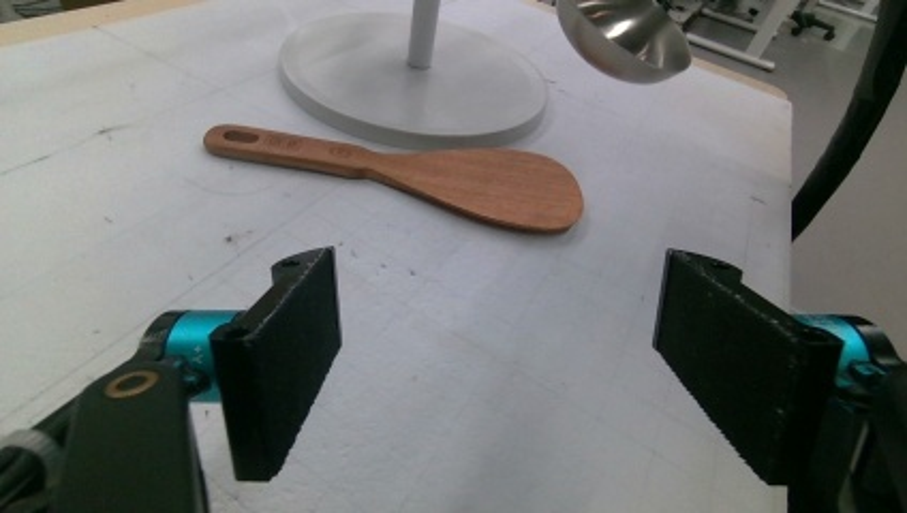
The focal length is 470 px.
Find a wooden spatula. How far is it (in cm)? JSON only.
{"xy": [501, 187], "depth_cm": 27.8}
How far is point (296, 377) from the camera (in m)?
0.083
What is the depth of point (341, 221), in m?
0.245
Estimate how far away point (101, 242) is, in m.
0.210
